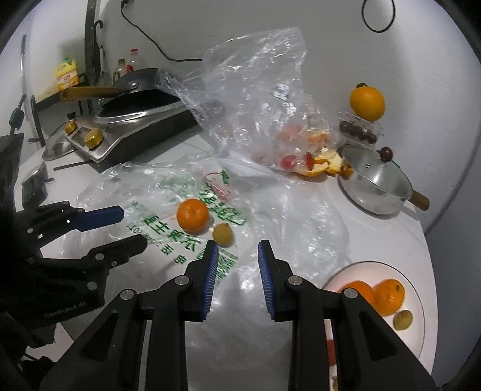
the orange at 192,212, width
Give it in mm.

38 mm

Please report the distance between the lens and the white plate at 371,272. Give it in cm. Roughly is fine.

16 cm

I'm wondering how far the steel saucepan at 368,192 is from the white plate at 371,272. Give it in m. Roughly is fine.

0.14 m

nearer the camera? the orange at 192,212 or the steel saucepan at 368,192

The orange

